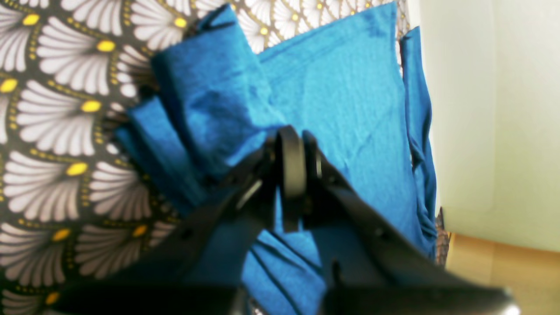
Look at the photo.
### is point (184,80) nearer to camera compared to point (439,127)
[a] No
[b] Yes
[b] Yes

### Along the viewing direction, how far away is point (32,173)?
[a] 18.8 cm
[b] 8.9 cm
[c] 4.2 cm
[b] 8.9 cm

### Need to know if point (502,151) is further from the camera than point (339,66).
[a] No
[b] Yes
[b] Yes

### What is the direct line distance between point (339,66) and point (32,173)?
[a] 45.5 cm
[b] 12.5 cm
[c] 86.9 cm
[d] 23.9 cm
[d] 23.9 cm

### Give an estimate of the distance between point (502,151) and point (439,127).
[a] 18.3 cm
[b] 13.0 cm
[b] 13.0 cm

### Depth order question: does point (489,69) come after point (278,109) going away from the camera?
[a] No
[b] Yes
[b] Yes

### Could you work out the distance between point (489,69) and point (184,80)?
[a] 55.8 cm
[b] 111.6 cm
[a] 55.8 cm

